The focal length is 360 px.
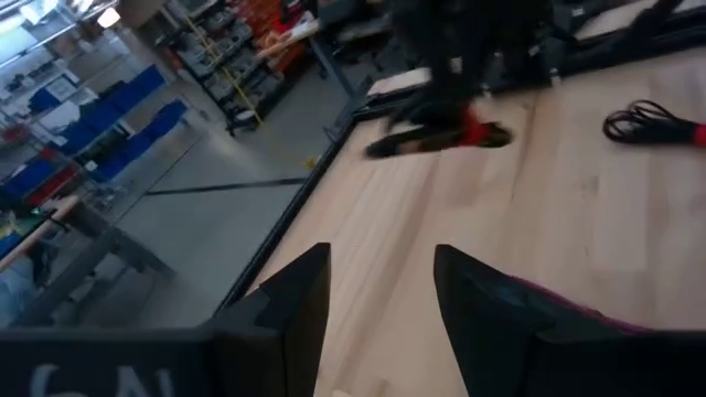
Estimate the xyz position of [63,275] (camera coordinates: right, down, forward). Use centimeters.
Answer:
(-208.8, 52.1, 252.4)

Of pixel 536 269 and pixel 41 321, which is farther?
pixel 41 321

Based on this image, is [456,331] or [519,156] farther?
[519,156]

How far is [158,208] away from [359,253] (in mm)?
4340

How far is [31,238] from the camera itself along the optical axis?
84.89 inches

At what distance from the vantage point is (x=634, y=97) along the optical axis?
18.41 inches

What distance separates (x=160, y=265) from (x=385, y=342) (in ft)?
9.748

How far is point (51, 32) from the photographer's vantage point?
417.5 cm

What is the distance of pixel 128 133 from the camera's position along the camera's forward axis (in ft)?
14.313

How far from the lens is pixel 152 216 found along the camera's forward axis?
4.112 meters

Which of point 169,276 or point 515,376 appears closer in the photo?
point 515,376

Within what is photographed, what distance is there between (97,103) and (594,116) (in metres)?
5.086

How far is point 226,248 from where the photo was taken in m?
2.726

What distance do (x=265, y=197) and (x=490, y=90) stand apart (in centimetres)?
259.4

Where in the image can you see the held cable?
[442,130]

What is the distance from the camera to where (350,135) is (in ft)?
2.707

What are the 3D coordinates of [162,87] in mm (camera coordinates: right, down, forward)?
(-2504, -1487, 4600)

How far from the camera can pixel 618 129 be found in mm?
431
